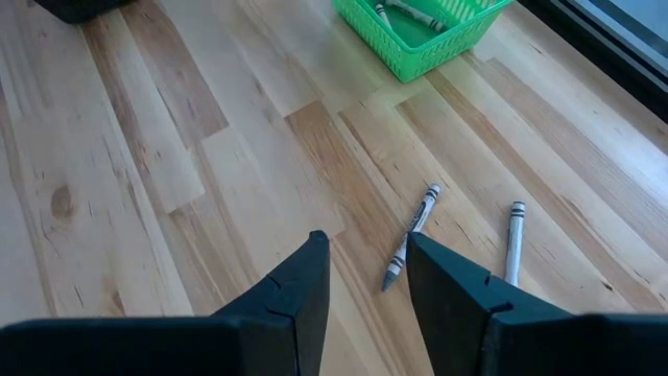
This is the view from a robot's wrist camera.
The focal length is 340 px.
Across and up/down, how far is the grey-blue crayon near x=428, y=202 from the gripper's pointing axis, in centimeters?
6 centimeters to the right and 5 centimeters down
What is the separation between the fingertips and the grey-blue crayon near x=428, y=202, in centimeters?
~16 centimeters
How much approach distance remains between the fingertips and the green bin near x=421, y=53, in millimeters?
~191 millimeters
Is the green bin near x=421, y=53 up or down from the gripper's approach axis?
up
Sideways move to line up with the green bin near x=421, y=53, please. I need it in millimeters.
53 millimeters to the right
